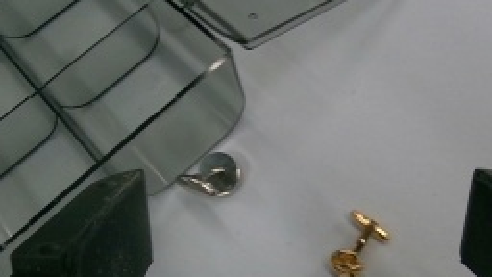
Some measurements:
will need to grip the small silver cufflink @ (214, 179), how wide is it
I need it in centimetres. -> 2.0 centimetres
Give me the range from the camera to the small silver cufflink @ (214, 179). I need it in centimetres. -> 17.6 centimetres from the camera.
